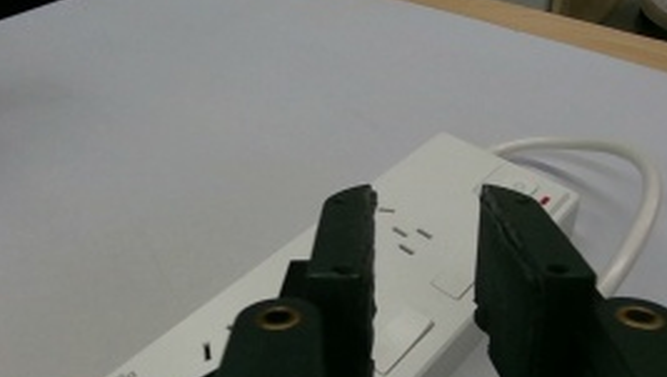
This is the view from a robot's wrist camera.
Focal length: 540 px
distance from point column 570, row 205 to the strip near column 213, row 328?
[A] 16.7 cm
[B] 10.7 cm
[A]

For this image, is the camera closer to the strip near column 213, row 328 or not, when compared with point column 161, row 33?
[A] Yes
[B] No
[A]

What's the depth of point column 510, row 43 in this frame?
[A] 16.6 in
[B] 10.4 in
[A]

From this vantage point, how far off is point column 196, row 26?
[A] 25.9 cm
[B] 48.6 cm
[B]

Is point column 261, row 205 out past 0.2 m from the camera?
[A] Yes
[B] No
[A]

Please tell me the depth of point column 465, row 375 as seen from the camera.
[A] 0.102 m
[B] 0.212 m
[B]

